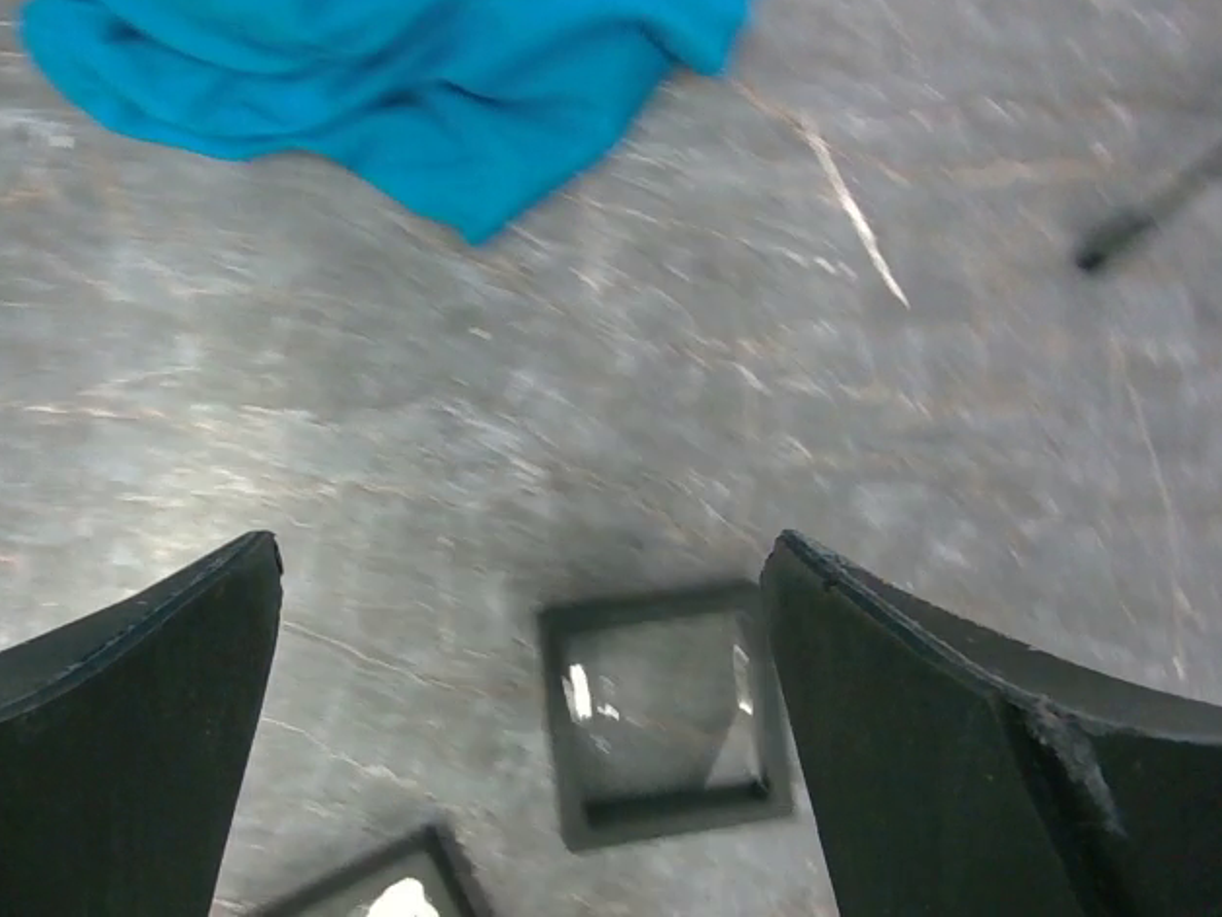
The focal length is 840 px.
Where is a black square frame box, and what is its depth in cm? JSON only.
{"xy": [604, 820], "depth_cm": 24.8}
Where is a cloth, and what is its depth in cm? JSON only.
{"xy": [462, 88], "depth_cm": 25.9}
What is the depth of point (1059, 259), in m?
0.277
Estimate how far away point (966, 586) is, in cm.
27.1
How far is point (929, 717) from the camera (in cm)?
8.8
